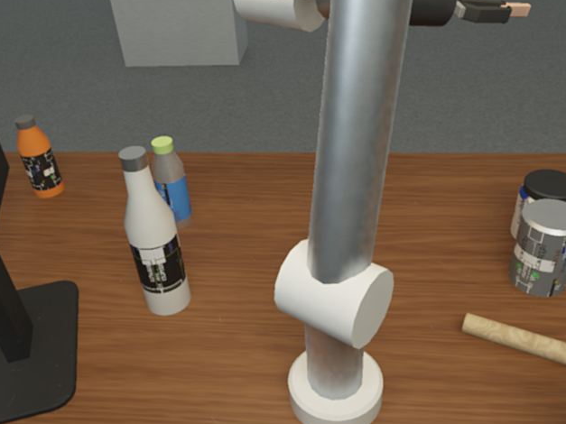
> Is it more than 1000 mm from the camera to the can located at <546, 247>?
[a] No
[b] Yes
[a]
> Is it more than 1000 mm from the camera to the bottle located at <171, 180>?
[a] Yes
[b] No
[b]
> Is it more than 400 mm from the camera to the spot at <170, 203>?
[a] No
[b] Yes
[b]
